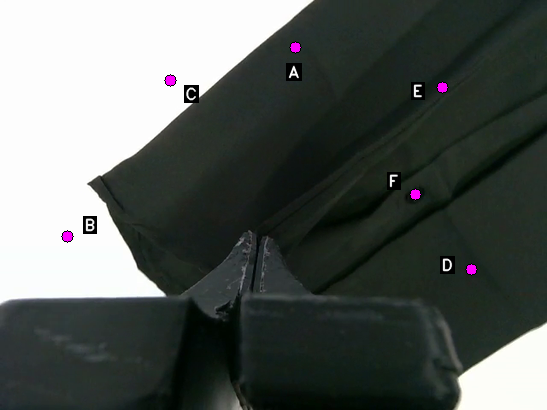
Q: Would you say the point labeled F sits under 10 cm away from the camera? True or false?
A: False.
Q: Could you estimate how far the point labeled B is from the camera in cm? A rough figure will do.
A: 22
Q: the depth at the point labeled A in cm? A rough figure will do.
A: 19
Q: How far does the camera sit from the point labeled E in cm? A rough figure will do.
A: 20
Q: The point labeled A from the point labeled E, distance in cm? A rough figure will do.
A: 9
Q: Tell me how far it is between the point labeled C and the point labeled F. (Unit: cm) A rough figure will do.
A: 17
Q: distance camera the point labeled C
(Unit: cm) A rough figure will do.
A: 20
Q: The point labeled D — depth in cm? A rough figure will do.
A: 23
